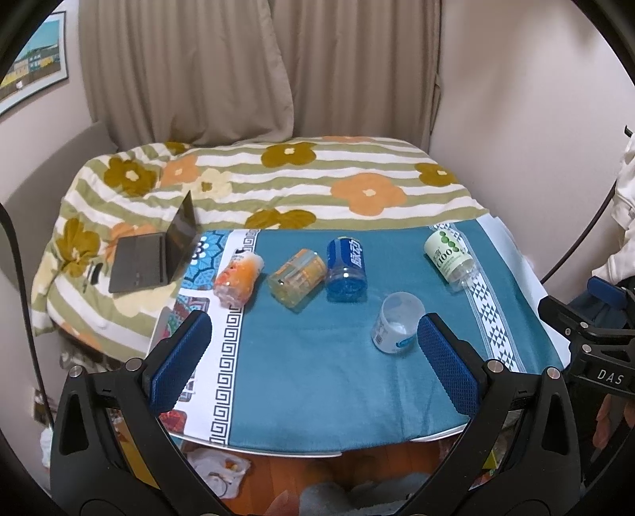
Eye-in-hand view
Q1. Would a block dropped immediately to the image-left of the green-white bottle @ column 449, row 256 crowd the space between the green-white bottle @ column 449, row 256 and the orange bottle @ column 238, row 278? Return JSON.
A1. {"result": "yes"}

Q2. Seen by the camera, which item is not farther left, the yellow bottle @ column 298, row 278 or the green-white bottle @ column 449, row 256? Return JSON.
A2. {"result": "the green-white bottle"}

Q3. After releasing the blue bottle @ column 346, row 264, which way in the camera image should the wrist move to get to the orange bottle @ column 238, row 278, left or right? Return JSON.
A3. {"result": "left"}

